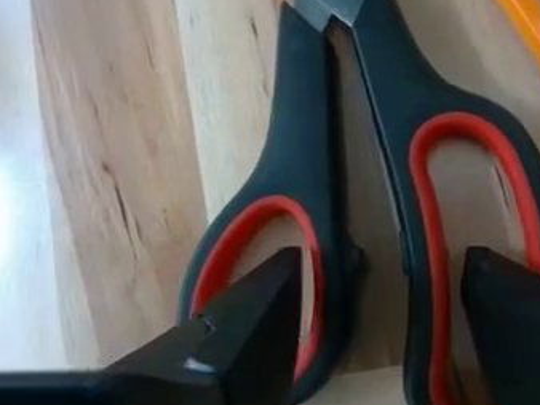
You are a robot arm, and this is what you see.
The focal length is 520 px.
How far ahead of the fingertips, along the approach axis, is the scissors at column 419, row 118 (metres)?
around 0.005 meters

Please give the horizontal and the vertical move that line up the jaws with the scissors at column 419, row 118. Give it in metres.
right 0.004 meters, up 0.032 meters

